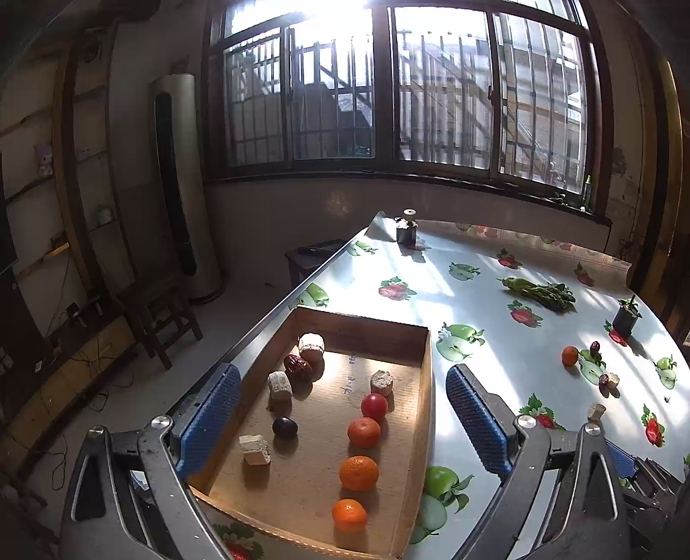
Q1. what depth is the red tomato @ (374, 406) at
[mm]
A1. Roughly 262 millimetres.

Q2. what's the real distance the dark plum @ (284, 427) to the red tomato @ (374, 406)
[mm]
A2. Roughly 97 millimetres.

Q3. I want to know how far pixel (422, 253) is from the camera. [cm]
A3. It's 67.4 centimetres away.

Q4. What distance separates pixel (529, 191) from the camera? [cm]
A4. Somewhere near 108.8 centimetres.

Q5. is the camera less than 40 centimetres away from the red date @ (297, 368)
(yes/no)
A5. yes

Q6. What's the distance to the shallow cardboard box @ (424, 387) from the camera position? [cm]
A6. 28.7 centimetres or so.

